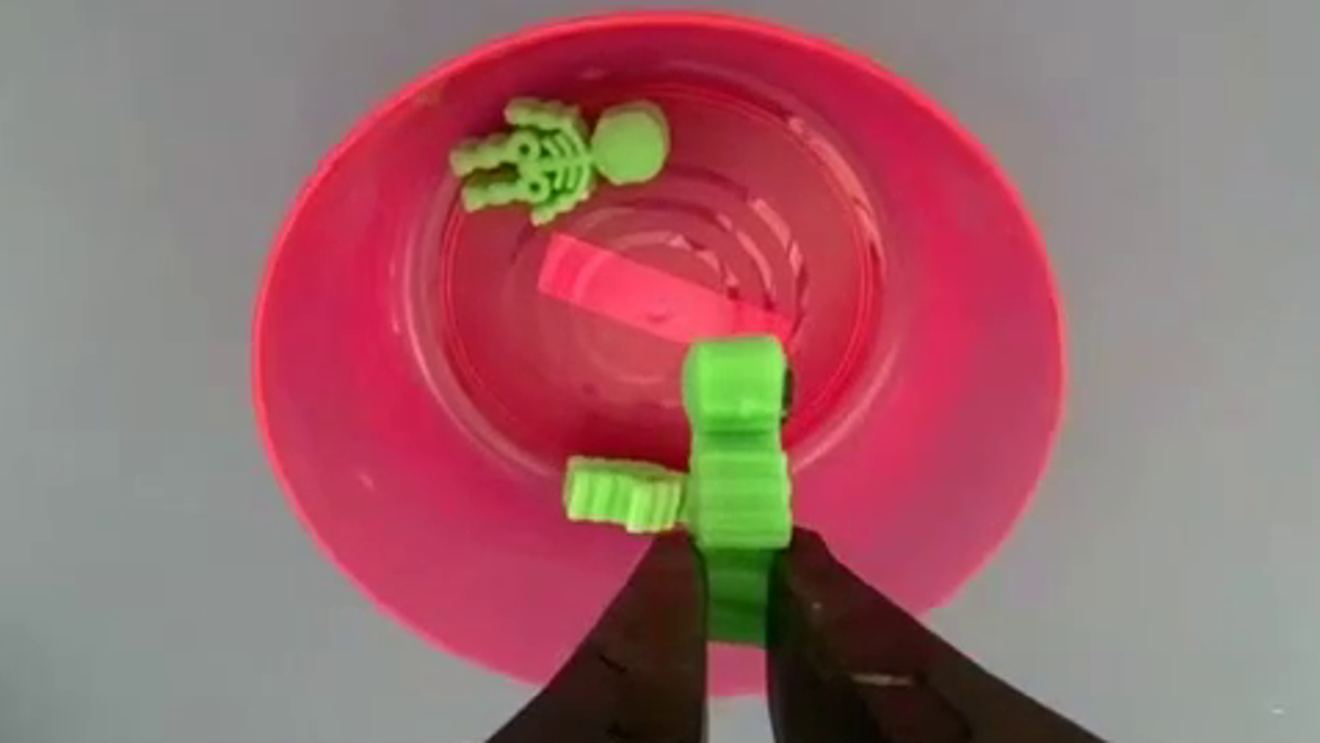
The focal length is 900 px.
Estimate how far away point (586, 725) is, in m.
0.06
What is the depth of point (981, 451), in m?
0.15
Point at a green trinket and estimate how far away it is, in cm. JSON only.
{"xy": [735, 476], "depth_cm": 9.8}
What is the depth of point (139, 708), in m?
0.24
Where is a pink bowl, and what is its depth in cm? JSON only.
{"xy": [363, 542], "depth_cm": 15.3}
